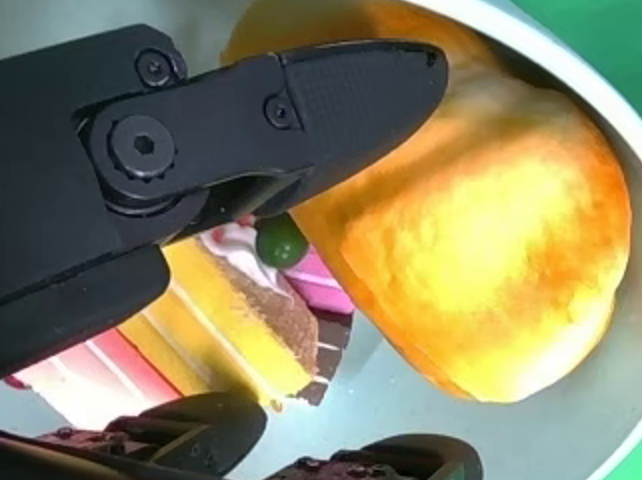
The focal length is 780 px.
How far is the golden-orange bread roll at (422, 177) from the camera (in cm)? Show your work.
Real span ≈ 4.6 cm
Edge pixels: (325, 261), (530, 86)
Span in the image = √((530 - 325)² + (261 - 86)²) = 270 px
Depth = focal length · real span / span in the image = 780 · 4.6 / 270 = 13.3 cm
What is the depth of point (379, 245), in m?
0.127
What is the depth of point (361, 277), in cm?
13.1
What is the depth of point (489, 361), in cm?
13.6
